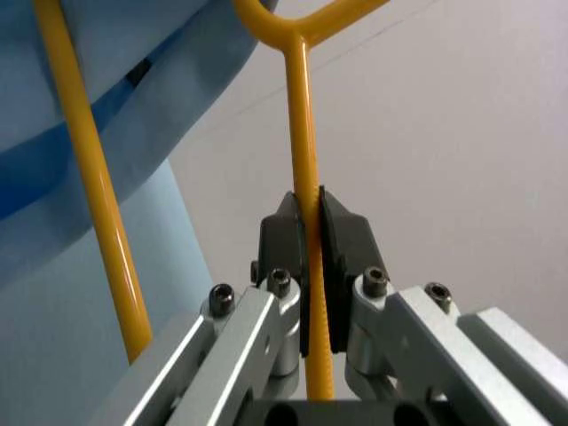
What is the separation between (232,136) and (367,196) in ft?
0.960

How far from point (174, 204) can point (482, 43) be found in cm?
75.4

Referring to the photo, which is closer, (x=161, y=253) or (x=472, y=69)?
(x=161, y=253)

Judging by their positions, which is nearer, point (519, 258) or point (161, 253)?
point (161, 253)

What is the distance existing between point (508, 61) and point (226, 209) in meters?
0.714

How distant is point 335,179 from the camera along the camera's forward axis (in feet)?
1.954

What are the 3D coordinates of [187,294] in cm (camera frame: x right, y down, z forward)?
(-15.5, 9.8, 47.6)

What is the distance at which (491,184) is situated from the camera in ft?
2.156

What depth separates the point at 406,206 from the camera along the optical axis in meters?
0.624

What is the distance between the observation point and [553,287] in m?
0.648

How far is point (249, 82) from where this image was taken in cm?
58.0

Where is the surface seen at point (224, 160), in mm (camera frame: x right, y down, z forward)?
(-108, -77, 542)

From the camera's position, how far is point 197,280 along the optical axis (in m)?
0.492

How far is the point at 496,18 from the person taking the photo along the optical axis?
68.9 cm

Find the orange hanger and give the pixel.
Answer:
(299, 133)

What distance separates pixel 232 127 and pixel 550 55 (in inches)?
30.13

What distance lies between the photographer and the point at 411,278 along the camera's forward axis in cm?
60.1

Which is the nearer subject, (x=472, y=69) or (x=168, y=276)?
(x=168, y=276)
